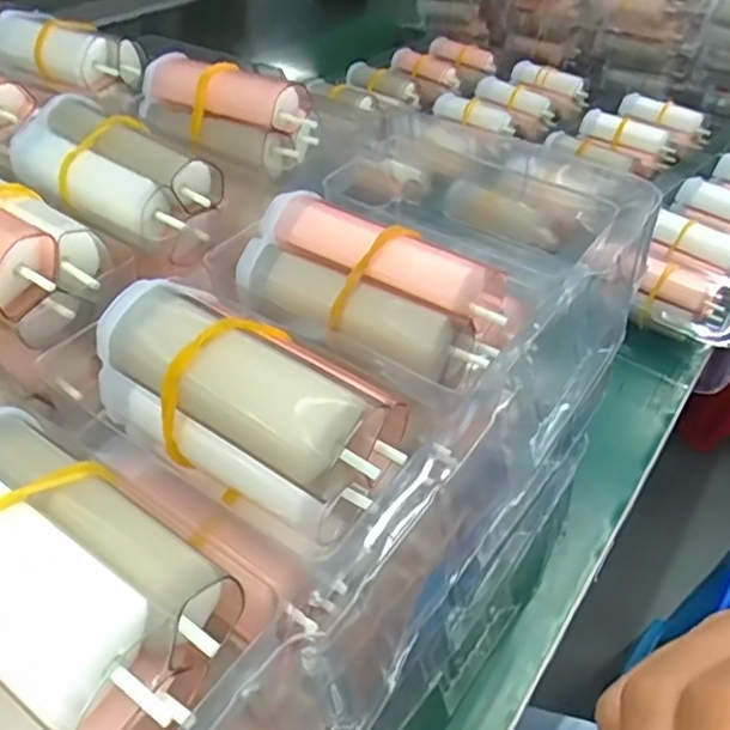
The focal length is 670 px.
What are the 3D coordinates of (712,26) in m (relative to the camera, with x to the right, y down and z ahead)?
(0.273, -0.266, 0.529)

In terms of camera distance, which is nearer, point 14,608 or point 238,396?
point 14,608

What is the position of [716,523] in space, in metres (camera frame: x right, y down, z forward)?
(0.549, 0.248, 1.051)

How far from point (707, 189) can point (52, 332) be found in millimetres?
394

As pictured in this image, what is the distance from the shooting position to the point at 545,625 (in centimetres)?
24.7

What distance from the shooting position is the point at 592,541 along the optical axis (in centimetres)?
27.5

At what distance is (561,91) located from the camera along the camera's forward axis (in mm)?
550

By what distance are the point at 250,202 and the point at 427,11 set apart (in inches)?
19.73

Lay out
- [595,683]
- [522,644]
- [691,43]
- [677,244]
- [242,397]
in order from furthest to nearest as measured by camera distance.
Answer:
[595,683], [691,43], [677,244], [522,644], [242,397]

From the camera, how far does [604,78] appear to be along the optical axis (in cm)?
58.3

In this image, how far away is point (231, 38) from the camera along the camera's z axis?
153.9 cm

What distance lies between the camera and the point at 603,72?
58.3 cm

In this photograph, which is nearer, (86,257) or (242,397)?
(242,397)

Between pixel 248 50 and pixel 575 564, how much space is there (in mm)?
1607

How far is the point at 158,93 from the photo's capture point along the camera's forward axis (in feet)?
0.841

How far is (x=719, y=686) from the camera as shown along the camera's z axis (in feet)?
0.463

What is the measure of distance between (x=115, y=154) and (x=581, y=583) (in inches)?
8.89

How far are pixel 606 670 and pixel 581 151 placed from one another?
0.799 meters

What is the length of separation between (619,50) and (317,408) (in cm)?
57.8

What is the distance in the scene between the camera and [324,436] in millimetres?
134

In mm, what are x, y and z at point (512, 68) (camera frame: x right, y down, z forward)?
(127, -255, 579)

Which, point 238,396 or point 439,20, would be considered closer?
point 238,396

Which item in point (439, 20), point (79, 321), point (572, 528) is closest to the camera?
point (79, 321)
